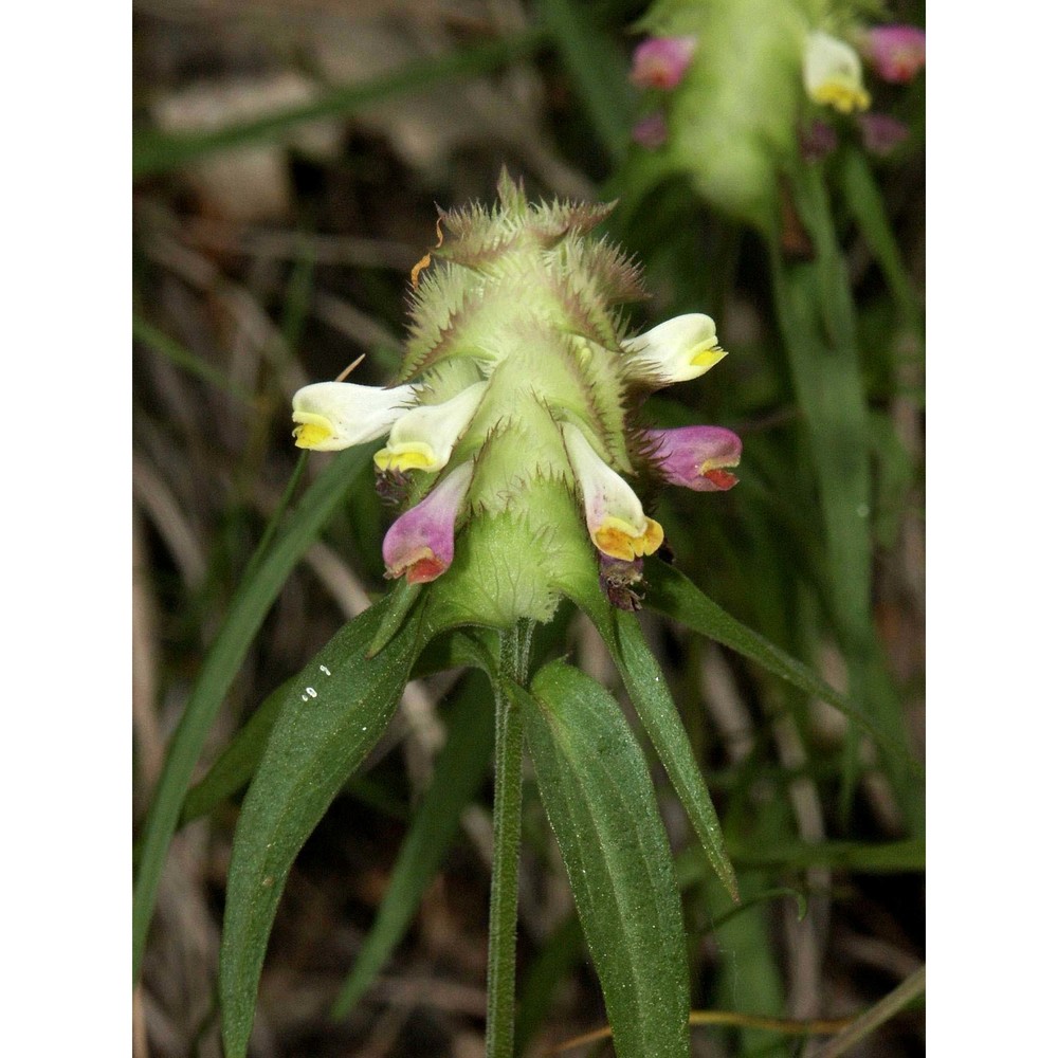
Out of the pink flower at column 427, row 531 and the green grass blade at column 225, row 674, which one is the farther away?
My answer is the green grass blade.
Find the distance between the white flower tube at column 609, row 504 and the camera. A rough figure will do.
About 15 cm from the camera.
